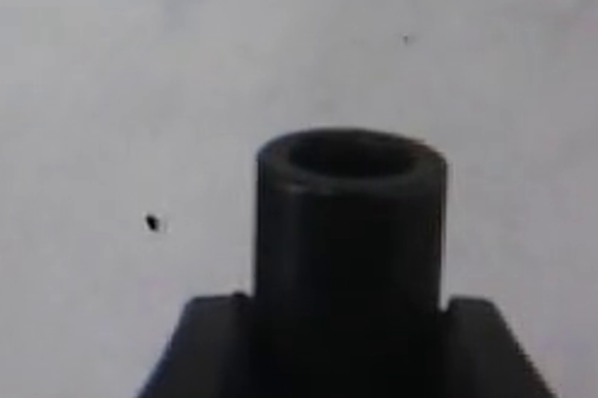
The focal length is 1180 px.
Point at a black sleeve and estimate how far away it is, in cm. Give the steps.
Location: (350, 271)
Endpoints: (255, 326), (438, 335)
Size in the image = sqrt((438 - 255)^2 + (335 - 326)^2) = 183 px
Real size: about 1.7 cm
Distance from the camera = focal length * real size / size in the image = 1180 * 1.7 / 183 = 11.0 cm
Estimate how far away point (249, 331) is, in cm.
11.5
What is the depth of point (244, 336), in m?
0.113
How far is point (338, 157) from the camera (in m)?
0.121
